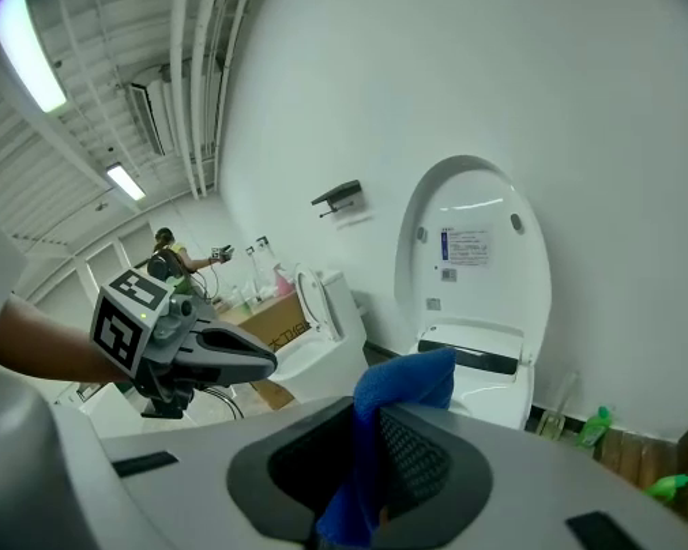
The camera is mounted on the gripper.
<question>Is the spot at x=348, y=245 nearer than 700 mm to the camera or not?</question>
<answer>No.</answer>
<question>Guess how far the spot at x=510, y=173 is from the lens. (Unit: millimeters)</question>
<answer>407 mm.</answer>
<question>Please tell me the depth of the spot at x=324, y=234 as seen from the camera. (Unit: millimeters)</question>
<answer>1301 mm.</answer>
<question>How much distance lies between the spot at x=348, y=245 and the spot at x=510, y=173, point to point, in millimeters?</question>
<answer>846 mm.</answer>
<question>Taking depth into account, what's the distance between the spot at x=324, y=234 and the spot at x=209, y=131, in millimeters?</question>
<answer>2340 mm.</answer>
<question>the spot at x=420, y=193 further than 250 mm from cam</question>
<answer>Yes.</answer>
